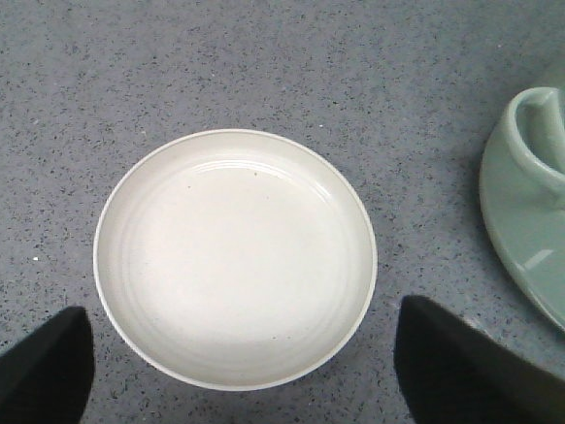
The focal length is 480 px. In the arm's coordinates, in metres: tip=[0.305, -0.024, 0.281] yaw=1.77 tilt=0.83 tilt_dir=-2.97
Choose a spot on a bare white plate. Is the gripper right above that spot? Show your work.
Bare white plate: pixel (236, 254)
Going straight down, the gripper lands at: (225, 403)
Offset right in the picture ≈ 0.005 m
Offset up in the picture ≈ 0.098 m
Picture right, in the arm's axes = (cos(yaw), sin(yaw)) = (cos(1.77), sin(1.77)) = (-0.198, 0.980)
Picture up, in the arm's axes = (-sin(yaw), cos(yaw)) = (-0.980, -0.198)
Move = offset right * picture right + offset up * picture up = 0.005 * (-0.198, 0.980) + 0.098 * (-0.980, -0.198) = (-0.097, -0.015) m
Goal = tip + move = (0.305, -0.024) + (-0.097, -0.015) = (0.208, -0.039) m
Length of the move = sqrt((-0.097)^2 + (-0.015)^2) = 0.098 m
Lined up (within 0.02 m)? 0.098 >= 0.02, so no
